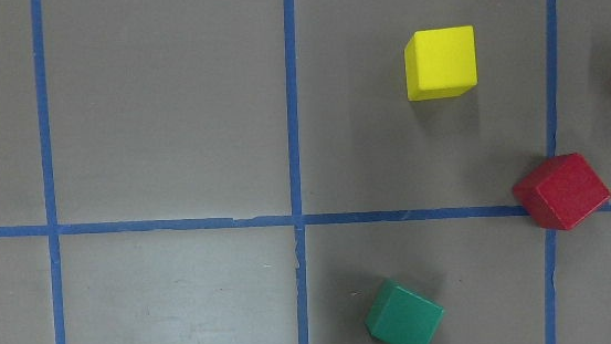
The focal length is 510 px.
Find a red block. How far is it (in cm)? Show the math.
Pixel: (562, 190)
Edges: (540, 166), (582, 219)
Size in the image = √((582 − 540)² + (219 − 166)²) = 68 px
True size ≈ 6.0 cm
Distance = focal length × true size ÷ size in the image = 510 × 6.0 ÷ 68 = 45.0 cm
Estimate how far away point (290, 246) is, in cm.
49.6
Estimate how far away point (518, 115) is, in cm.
48.3
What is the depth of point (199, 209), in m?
0.495
